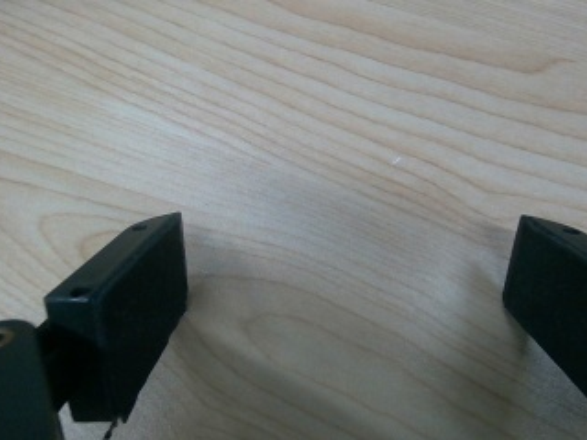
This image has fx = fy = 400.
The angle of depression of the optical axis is 63°.
